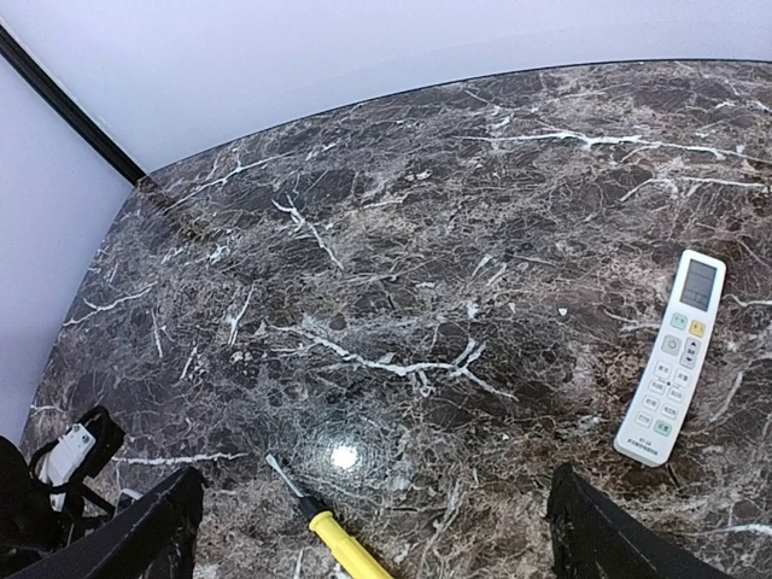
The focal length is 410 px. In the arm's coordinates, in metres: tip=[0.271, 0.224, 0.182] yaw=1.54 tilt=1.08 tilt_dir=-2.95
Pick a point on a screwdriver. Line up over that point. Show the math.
Screwdriver: pixel (350, 554)
Spot straight below the gripper: (483, 517)
Error right in the image ≈ -0.084 m
Error up in the image ≈ -0.022 m
Image right, in the arm's axes = (cos(yaw), sin(yaw)) = (cos(1.54), sin(1.54)) = (0.031, 1.000)
Image up, in the arm's axes = (-sin(yaw), cos(yaw)) = (-1.000, 0.031)
Move = error right × image right + error up × image up = -0.084 × (0.031, 1.000) + (-0.022) × (-1.000, 0.031) = (0.019, -0.085) m
Goal = tip + move = (0.271, 0.224) + (0.019, -0.085) = (0.290, 0.139) m
Distance to move = √(0.019² + (-0.085)²) = 0.087 m
Lined up to begin with (within 0.02 m)? 0.087 ≥ 0.02, so no
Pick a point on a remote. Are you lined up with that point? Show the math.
Remote: pixel (649, 428)
Spot straight below the gripper: (483, 517)
Error right in the image ≈ 0.108 m
Error up in the image ≈ 0.033 m
Image right, in the arm's axes = (cos(yaw), sin(yaw)) = (cos(1.54), sin(1.54)) = (0.031, 1.000)
Image up, in the arm's axes = (-sin(yaw), cos(yaw)) = (-1.000, 0.031)
Move = error right × image right + error up × image up = 0.108 × (0.031, 1.000) + 0.033 × (-1.000, 0.031) = (-0.030, 0.109) m
Goal = tip + move = (0.271, 0.224) + (-0.030, 0.109) = (0.241, 0.333) m
Distance to move = √((-0.030)² + 0.109²) = 0.113 m
Lined up (within 0.02 m)? 0.113 ≥ 0.02, so no
